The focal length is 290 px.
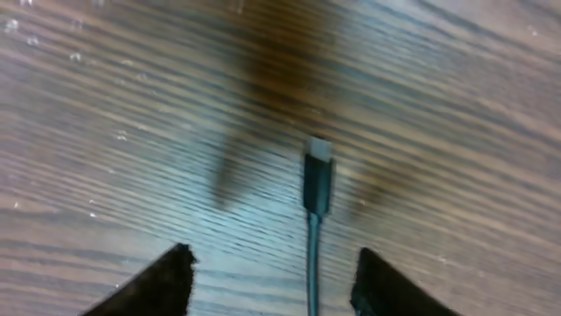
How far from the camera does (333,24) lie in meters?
0.084

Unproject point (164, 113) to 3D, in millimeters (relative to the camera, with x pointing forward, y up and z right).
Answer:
(99, 15, -40)

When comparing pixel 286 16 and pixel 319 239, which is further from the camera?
pixel 319 239

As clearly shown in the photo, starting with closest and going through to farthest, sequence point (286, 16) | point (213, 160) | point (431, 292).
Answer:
point (286, 16) → point (213, 160) → point (431, 292)

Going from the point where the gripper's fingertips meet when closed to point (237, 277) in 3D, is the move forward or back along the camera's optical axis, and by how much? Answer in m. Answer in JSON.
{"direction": "forward", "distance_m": 0.034}

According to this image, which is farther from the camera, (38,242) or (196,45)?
(38,242)

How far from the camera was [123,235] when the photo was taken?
0.122 metres

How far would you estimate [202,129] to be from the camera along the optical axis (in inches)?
3.95

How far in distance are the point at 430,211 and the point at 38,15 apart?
5.91 inches

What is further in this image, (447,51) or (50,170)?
(50,170)

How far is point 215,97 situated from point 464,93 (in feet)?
0.265

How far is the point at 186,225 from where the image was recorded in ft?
0.387

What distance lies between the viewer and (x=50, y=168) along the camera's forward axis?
111 mm

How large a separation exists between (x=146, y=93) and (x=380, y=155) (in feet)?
0.275

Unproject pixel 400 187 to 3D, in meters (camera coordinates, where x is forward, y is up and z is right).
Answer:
(0.105, -0.011, 0.045)

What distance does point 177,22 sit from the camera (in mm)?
87

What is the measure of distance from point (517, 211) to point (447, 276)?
0.125 feet

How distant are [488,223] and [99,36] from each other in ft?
0.505

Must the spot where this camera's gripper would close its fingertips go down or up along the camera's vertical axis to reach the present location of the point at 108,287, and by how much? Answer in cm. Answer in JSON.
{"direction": "down", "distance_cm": 2.8}

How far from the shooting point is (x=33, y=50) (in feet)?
0.304

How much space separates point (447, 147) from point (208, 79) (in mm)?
85

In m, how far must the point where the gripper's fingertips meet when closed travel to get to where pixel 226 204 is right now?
0.031

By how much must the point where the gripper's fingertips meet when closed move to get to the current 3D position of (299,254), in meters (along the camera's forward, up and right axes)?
(0.026, -0.006, 0.009)

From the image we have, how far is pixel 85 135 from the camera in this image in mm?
104

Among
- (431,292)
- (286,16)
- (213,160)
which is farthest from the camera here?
(431,292)

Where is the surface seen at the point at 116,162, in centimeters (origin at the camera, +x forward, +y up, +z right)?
(10.8, -0.2, -6.2)

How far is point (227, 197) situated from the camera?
0.365 feet
